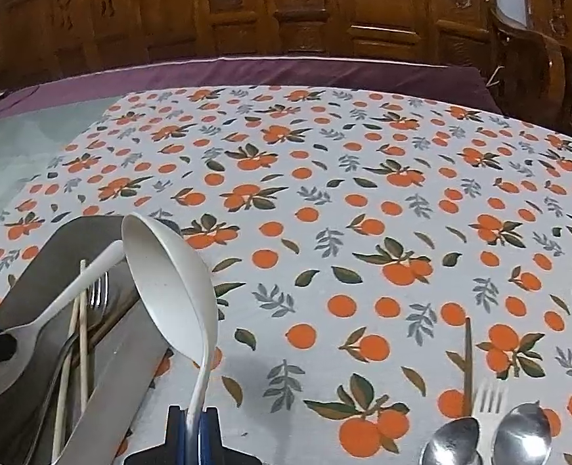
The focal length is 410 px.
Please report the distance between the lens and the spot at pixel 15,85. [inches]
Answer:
59.5 inches
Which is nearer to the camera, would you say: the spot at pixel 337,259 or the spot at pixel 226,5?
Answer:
the spot at pixel 337,259
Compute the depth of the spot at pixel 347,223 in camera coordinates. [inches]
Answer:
14.5 inches
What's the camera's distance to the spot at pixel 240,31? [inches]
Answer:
47.9 inches
